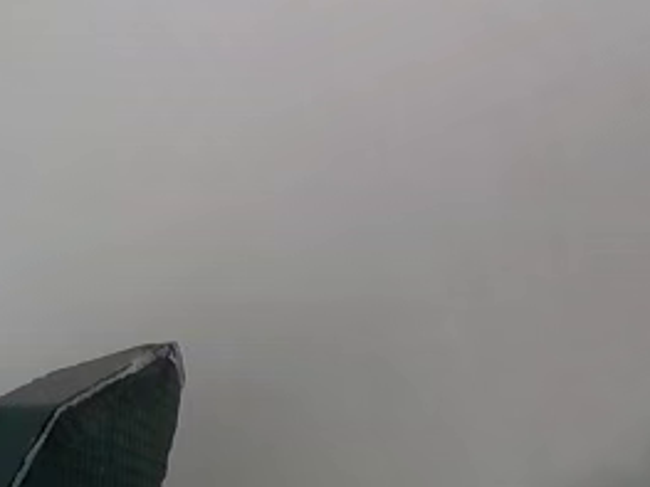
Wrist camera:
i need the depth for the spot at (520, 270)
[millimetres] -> 131 millimetres
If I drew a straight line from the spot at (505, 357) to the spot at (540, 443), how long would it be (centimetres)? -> 1.3 centimetres
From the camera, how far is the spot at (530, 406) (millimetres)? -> 119 millimetres
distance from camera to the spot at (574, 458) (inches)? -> 4.5 inches
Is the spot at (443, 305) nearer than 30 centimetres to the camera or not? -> Yes
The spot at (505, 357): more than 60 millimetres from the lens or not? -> Yes
